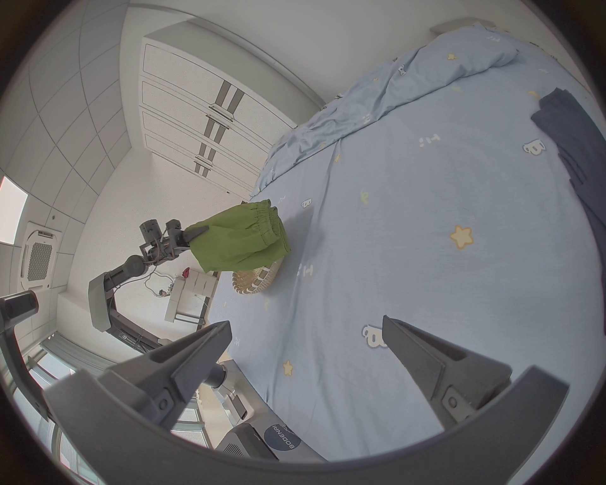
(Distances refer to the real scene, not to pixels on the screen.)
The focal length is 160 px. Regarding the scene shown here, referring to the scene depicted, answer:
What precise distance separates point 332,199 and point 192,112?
1.59 meters

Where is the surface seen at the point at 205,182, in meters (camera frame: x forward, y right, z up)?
(2.123, -1.430, 0.893)

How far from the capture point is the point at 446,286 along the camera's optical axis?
0.581ft

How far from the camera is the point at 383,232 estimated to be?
0.961ft

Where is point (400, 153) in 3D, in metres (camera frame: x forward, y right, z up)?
(0.322, 0.232, 0.211)

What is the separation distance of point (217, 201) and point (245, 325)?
2.25 metres

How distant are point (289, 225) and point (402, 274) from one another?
1.358 feet

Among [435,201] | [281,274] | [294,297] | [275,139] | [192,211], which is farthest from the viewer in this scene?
[192,211]

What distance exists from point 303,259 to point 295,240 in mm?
90

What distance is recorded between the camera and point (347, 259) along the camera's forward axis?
333 millimetres

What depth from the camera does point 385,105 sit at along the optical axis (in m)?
0.39

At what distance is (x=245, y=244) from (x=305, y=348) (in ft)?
0.89

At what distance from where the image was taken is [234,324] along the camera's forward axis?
61.4 cm

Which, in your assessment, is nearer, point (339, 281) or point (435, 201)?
point (435, 201)

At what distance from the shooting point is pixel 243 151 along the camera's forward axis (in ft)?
4.74

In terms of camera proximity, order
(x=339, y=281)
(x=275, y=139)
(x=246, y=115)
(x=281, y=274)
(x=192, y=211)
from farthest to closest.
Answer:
(x=192, y=211), (x=275, y=139), (x=246, y=115), (x=281, y=274), (x=339, y=281)

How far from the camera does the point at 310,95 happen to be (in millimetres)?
1204

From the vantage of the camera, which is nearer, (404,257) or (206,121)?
(404,257)

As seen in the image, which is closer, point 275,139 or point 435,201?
point 435,201

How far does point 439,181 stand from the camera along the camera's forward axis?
0.23 m

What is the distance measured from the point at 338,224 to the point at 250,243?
0.22m

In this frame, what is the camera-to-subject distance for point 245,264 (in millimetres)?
402

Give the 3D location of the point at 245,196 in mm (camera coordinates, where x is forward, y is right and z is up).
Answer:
(2284, -841, 683)
